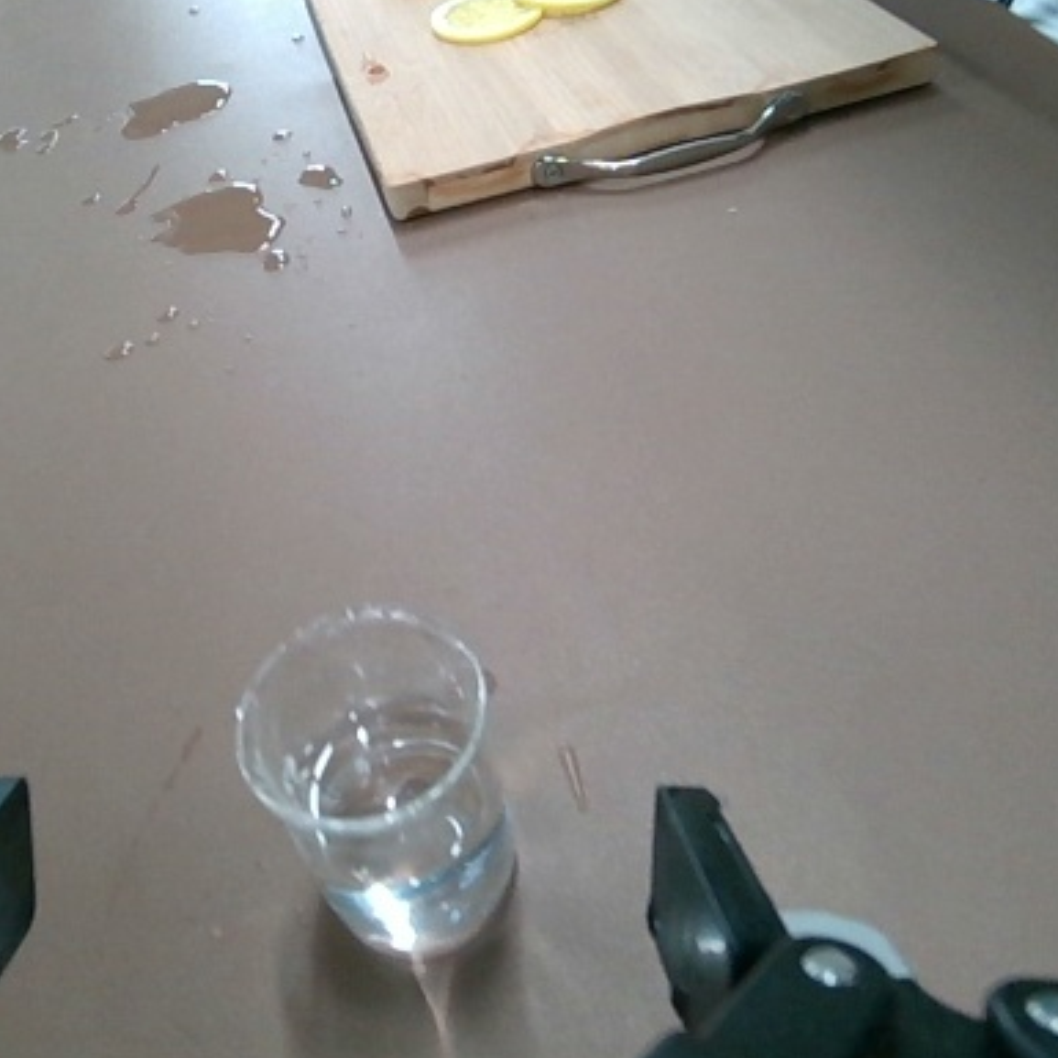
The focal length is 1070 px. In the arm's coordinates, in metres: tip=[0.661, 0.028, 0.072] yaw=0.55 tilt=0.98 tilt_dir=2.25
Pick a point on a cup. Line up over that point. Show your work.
Cup: pixel (364, 715)
Where the gripper would land: (441, 996)
Error right in the image ≈ -0.017 m
Error up in the image ≈ 0.066 m
Image right, in the arm's axes = (cos(yaw), sin(yaw)) = (cos(0.55), sin(0.55)) = (0.853, 0.523)
Image up, in the arm's axes = (-sin(yaw), cos(yaw)) = (-0.523, 0.853)
Move = error right × image right + error up × image up = -0.017 × (0.853, 0.523) + 0.066 × (-0.523, 0.853) = (-0.049, 0.047) m
New position = tip + move = (0.661, 0.028) + (-0.049, 0.047) = (0.612, 0.075) m
Distance to move = √((-0.049)² + 0.047²) = 0.068 m
Lined up before the move (within 0.02 m)? 0.068 ≥ 0.02, so no
